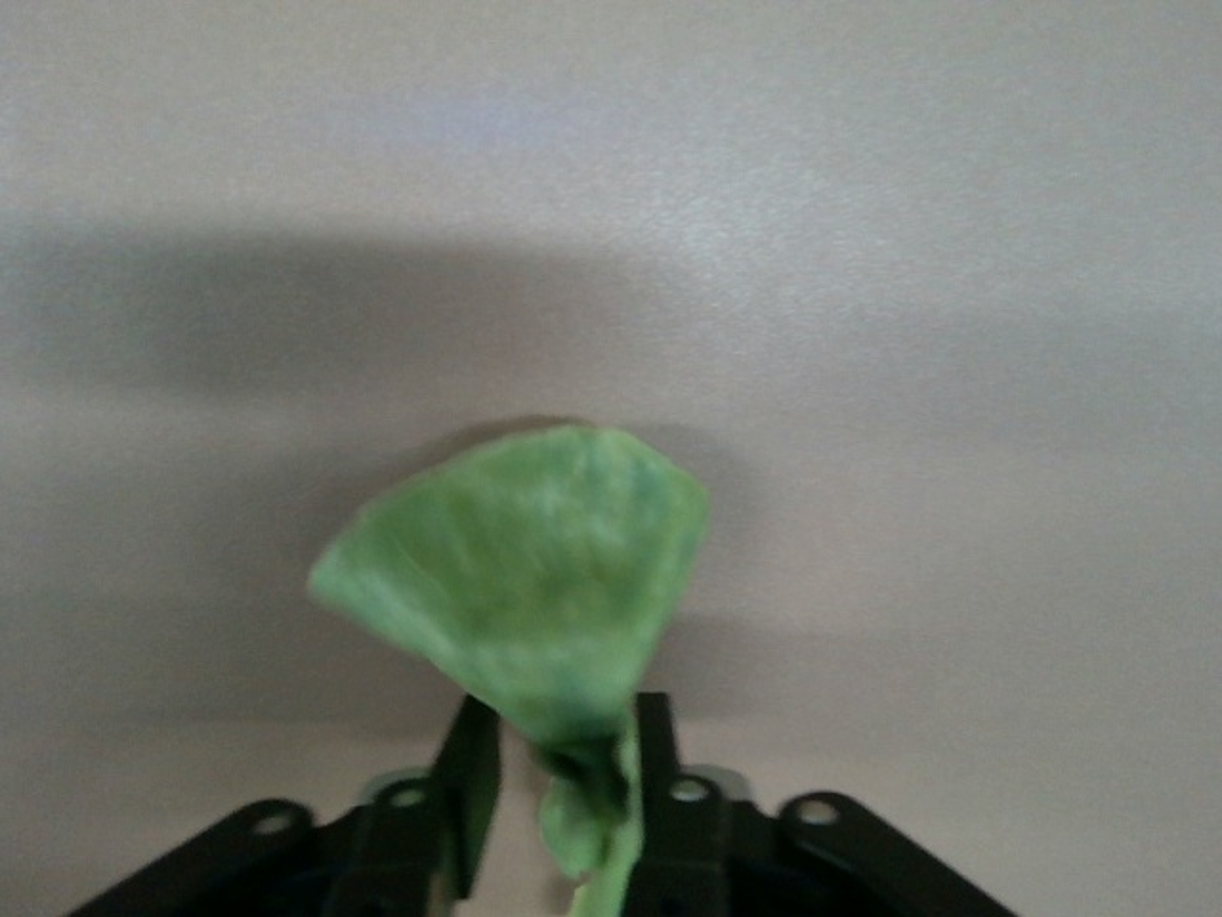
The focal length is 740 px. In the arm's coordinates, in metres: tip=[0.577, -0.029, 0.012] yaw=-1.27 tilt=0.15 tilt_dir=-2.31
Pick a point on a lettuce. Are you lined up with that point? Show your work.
Lettuce: pixel (518, 575)
Where the gripper would land: (567, 730)
Offset right in the picture ≈ -0.009 m
Offset up in the picture ≈ 0.043 m
Picture right, in the arm's axes = (cos(yaw), sin(yaw)) = (cos(-1.27), sin(-1.27)) = (0.296, -0.955)
Picture up, in the arm's axes = (-sin(yaw), cos(yaw)) = (0.955, 0.296)
Move = offset right * picture right + offset up * picture up = -0.009 * (0.296, -0.955) + 0.043 * (0.955, 0.296) = (0.038, 0.021) m
Target = tip + move = (0.577, -0.029) + (0.038, 0.021) = (0.615, -0.008) m
Distance to move = sqrt(0.038^2 + 0.021^2) = 0.043 m
Lined up (within 0.02 m)? 0.043 >= 0.02, so no
